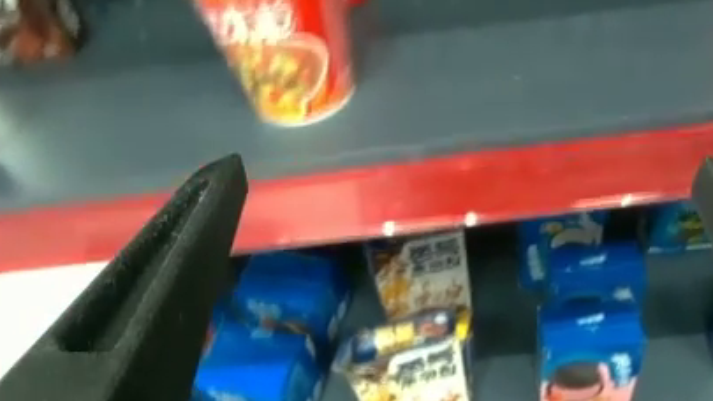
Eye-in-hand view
closer one (point 159,174, the shelf located at 565,166): shelf located at 565,166
distance camera to point 180,364 (inches): 3.9
point 6,111 z distance from camera (inches): 17.4
distance between the shelf located at 565,166 and point 180,206 (inches): 9.5
